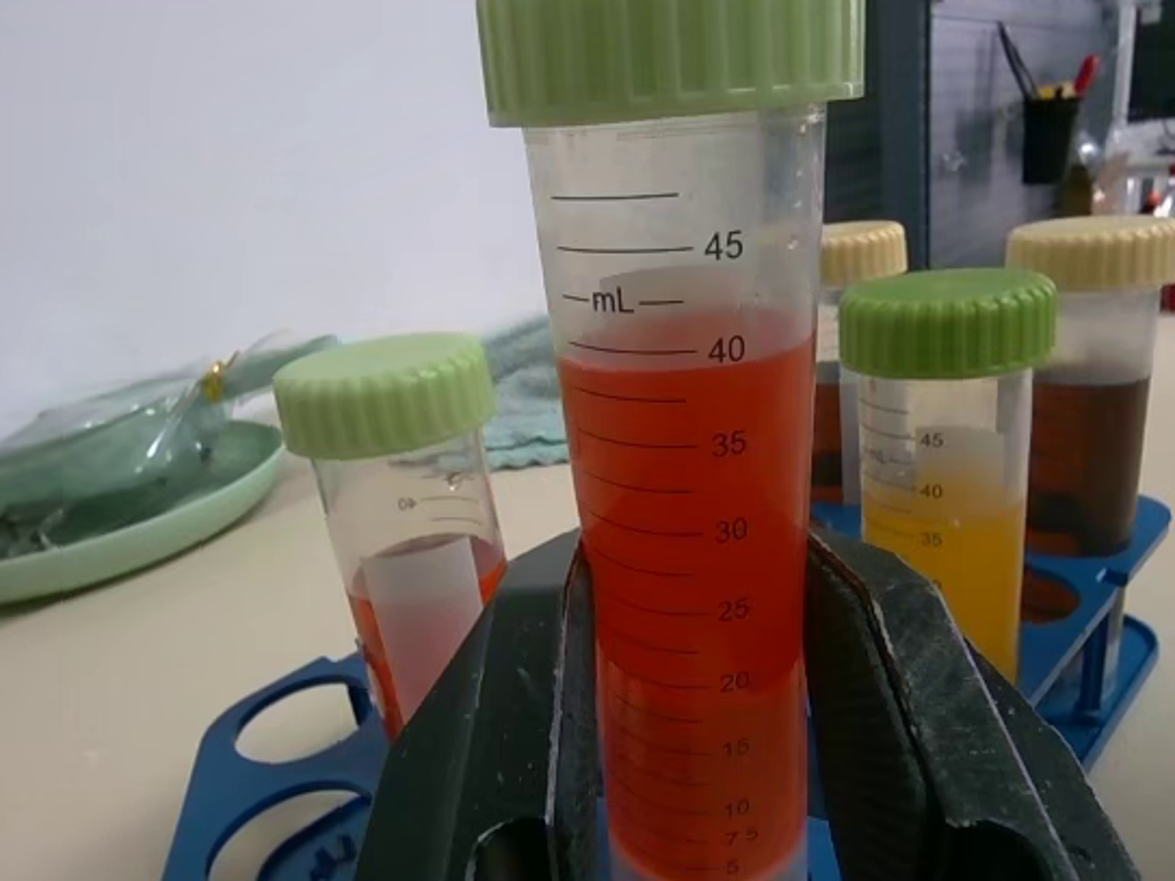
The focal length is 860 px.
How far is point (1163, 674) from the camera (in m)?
0.225
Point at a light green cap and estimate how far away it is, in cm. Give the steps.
Location: (379, 397)
Endpoints: (281, 417), (487, 376)
Size in the image = √((487 − 281)² + (417 − 376)²) = 210 px
Actual size ≈ 3.3 cm
Distance = focal length × actual size / size in the image = 860 × 3.3 / 210 = 13.5 cm
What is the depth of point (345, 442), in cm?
13.0
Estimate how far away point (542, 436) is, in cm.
44.8
